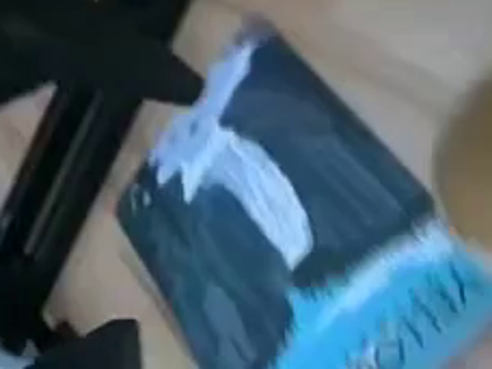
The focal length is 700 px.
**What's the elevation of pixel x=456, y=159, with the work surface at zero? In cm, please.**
Roughly 11.0 centimetres

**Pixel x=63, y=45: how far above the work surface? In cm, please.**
Roughly 19.5 centimetres

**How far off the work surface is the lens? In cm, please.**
Roughly 27.4 centimetres

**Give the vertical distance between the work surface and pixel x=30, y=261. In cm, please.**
Roughly 1.8 centimetres

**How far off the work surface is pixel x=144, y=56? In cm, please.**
Roughly 17.9 centimetres

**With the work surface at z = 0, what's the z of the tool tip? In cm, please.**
Roughly 18.2 centimetres

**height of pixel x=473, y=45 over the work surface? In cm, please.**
Roughly 0.0 centimetres

